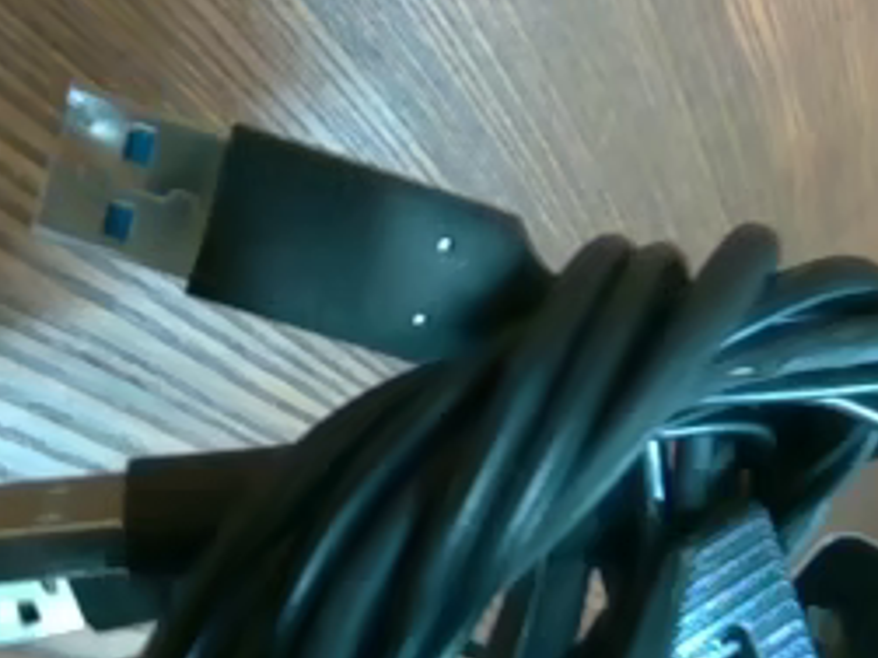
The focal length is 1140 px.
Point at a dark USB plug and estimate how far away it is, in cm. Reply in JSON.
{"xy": [313, 239], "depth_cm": 10.4}
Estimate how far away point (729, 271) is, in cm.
10.9
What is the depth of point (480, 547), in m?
0.098
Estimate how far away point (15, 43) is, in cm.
17.7
